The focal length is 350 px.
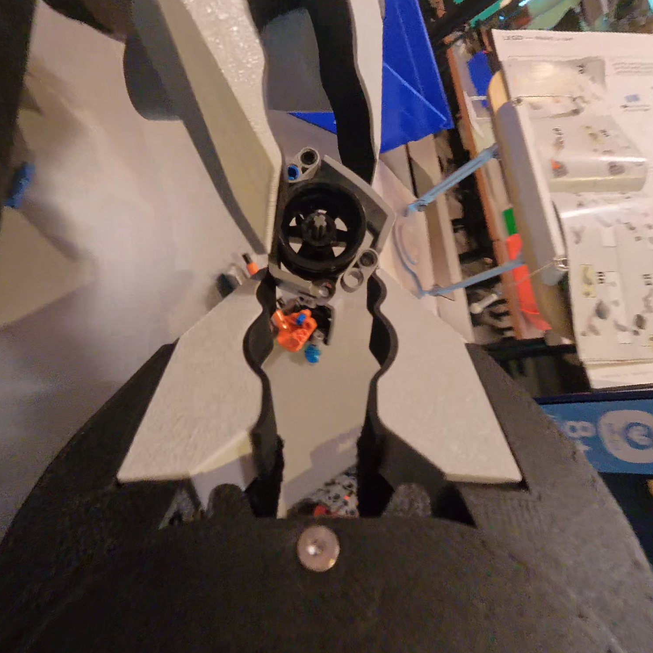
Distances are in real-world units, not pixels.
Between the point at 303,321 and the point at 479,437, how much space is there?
19.3 centimetres

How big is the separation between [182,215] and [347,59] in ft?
0.498

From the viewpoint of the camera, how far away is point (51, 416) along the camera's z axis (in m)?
0.155

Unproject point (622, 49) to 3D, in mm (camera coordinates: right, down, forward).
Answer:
(375, -353, 430)

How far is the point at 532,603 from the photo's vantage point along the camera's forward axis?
0.155ft

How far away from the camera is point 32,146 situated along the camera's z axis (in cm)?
16.4

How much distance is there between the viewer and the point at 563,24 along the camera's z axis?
1554 millimetres

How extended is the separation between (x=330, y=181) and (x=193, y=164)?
0.558ft

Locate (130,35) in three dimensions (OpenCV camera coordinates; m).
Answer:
(-0.055, -0.082, 0.094)

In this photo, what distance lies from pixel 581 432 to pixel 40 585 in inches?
15.65

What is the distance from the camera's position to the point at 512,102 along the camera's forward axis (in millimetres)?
373

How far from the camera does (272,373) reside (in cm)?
26.1

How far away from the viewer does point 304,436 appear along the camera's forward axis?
27.4cm

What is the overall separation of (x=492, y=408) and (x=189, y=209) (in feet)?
0.722

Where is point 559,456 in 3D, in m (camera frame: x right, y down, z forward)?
(0.043, 0.024, 0.068)

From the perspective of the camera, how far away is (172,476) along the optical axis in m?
0.064

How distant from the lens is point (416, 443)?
0.070 metres

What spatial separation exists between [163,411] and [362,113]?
0.370 feet
